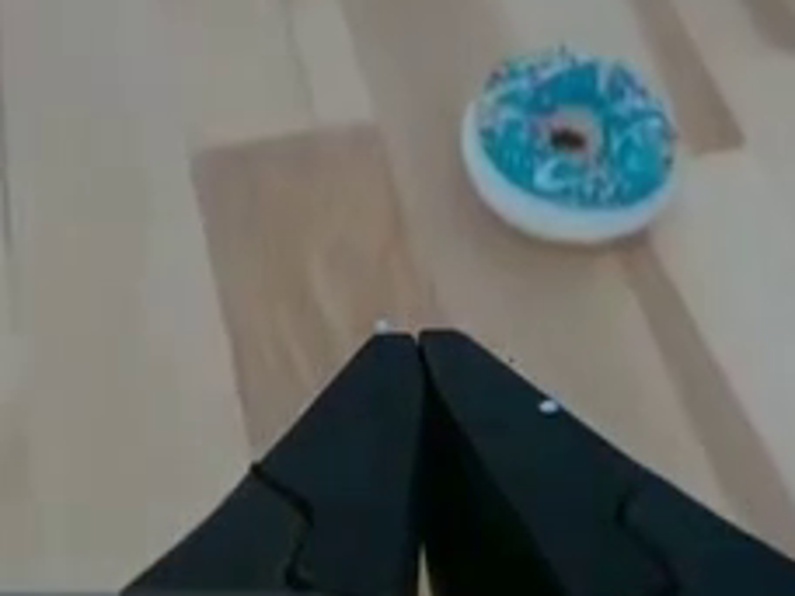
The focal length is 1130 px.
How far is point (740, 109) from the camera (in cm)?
28.2
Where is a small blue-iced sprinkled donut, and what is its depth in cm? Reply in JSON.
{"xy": [566, 127], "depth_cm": 25.6}
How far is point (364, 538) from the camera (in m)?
0.066
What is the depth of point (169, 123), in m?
0.273
